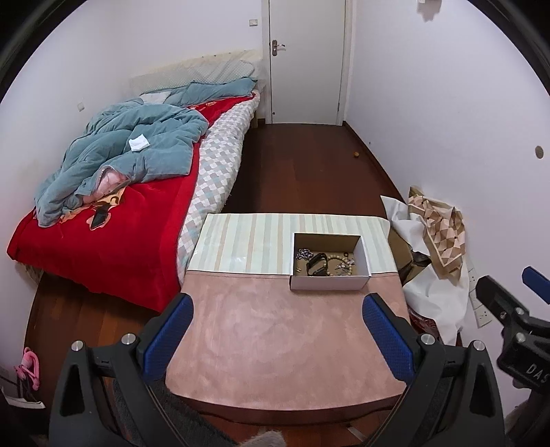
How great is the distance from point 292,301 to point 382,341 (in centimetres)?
40.1

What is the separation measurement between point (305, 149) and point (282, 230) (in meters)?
1.470

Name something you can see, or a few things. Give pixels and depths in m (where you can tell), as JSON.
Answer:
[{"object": "bed", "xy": [103, 241], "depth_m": 0.517}, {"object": "black band", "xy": [316, 264]}, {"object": "pink cloth", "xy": [275, 344], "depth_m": 0.405}, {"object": "striped cloth", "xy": [254, 241], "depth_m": 0.587}, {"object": "patterned cloth", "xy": [440, 234], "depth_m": 0.780}, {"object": "closed door", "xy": [306, 62], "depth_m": 1.690}]

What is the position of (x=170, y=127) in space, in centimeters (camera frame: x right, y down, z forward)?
(-53.6, -53.6, 86.6)

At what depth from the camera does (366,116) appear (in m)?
1.667

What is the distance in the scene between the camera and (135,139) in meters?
0.756

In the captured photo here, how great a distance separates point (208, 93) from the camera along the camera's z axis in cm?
156.7

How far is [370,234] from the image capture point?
1.967ft

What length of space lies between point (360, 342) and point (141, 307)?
999 millimetres

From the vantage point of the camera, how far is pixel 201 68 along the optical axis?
1.593 meters

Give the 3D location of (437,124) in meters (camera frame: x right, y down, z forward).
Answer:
(0.867, -0.590, 0.777)

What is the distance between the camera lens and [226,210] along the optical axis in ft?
4.299

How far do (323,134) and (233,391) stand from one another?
232.5 cm

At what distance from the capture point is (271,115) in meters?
2.212

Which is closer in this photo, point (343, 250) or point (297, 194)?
point (343, 250)

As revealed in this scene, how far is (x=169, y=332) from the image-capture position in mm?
81

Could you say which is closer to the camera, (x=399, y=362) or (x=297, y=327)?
(x=399, y=362)

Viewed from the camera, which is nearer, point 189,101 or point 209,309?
point 209,309
